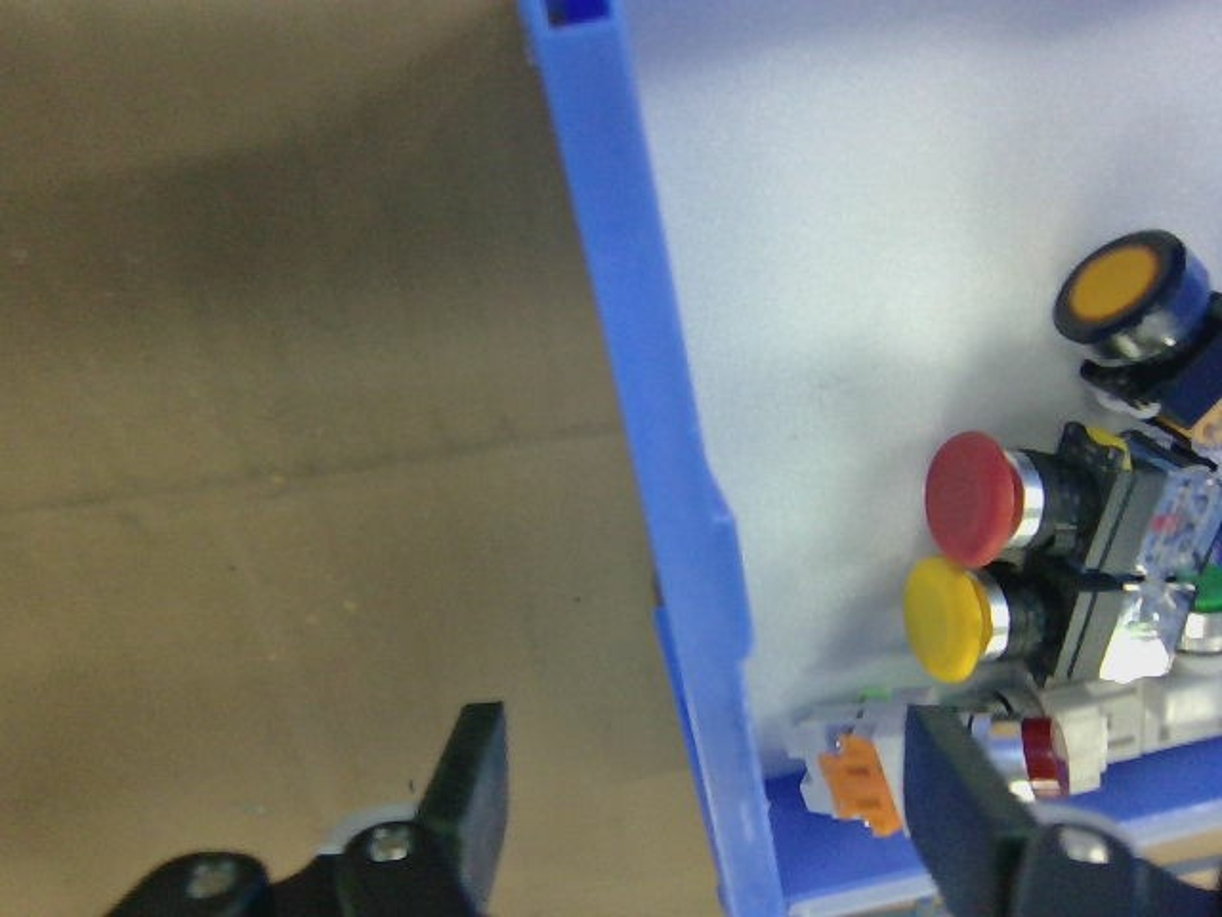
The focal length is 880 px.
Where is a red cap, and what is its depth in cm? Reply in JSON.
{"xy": [974, 488], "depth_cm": 26.5}
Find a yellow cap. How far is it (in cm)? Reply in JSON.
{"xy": [948, 619], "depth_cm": 27.8}
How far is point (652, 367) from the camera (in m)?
0.125
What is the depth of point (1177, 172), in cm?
25.7
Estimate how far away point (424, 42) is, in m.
0.228
